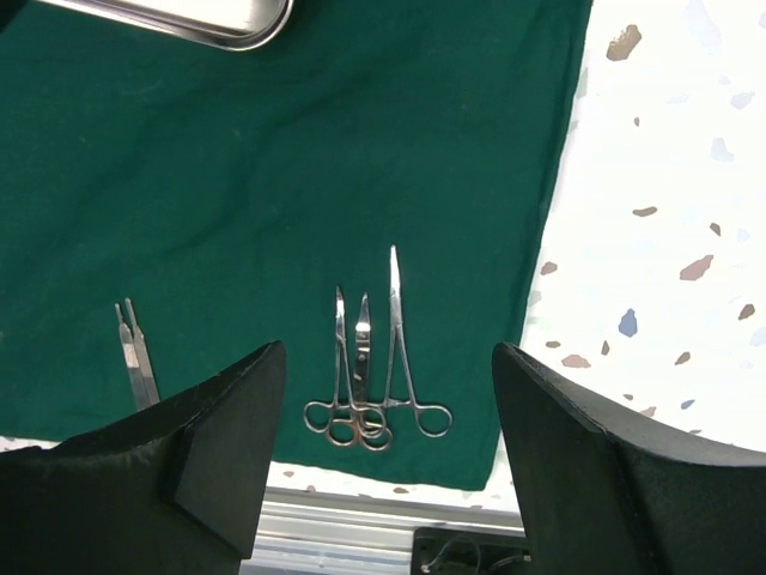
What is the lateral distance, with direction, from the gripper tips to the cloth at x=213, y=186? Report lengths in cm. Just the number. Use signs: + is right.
-11.1
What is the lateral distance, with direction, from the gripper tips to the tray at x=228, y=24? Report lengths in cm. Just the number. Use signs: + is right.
-8.6
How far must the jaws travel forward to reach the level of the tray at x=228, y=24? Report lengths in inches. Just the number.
7.3
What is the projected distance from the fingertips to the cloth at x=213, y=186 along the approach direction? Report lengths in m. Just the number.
0.159
